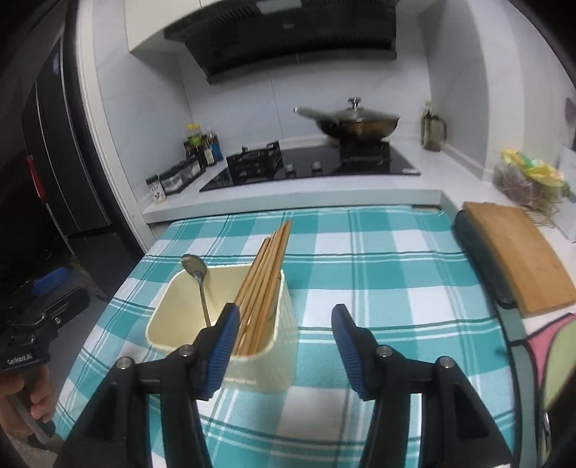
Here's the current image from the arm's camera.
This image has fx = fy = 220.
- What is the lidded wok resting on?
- the black stovetop
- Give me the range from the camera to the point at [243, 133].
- 104.1 centimetres
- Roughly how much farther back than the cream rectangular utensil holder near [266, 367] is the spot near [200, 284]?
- 9.3 centimetres
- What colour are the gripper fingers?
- black
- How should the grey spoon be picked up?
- Grip it near the top of its handle or its head and lift it straight up until it clears the container.
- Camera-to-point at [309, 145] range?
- 98.8 centimetres
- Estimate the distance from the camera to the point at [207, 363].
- 7.0 centimetres
